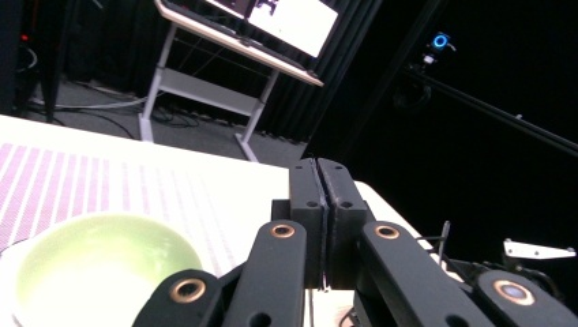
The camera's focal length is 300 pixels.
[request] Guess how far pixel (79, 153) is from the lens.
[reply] 0.398 m
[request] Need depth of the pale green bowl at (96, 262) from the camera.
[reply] 0.249 m
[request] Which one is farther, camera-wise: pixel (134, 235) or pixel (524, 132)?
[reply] pixel (524, 132)
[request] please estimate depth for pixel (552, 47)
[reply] 1.213 m
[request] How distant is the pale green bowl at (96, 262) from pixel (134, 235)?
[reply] 0.036 m
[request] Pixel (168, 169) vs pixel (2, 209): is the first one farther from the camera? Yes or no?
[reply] yes
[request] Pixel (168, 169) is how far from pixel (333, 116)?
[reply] 1.402 m
